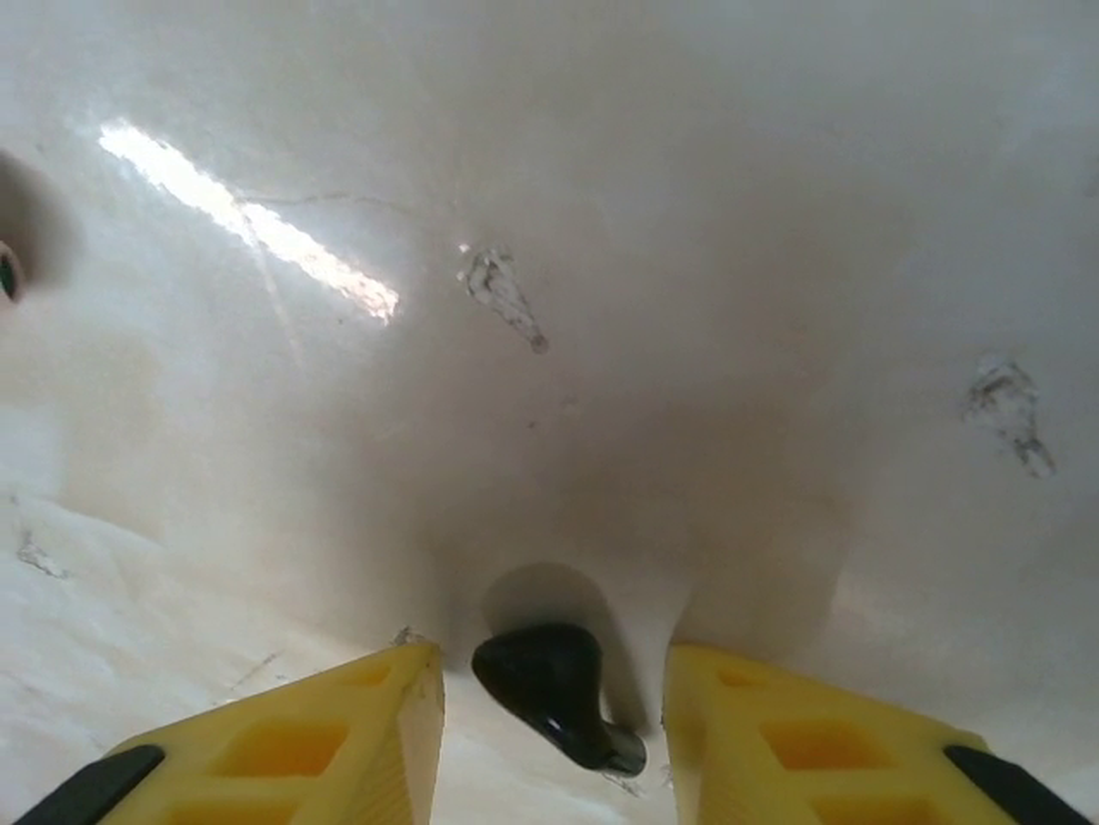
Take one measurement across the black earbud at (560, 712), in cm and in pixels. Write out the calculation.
Actual size ~ 2.0 cm
Edge pixels: (522, 627), (584, 767)
Size in pixels = sqrt((584 - 522)**2 + (767 - 627)**2) = 153 px
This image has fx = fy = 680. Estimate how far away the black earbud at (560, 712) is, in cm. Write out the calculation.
Depth = focal length * actual size / size in pixels = 680 * 2.0 / 153 = 8.9 cm
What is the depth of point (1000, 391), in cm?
6.6
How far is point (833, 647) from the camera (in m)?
0.086
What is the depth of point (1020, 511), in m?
0.073
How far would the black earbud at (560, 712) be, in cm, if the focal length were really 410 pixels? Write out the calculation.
Depth = focal length * actual size / size in pixels = 410 * 2.0 / 153 = 5.4 cm
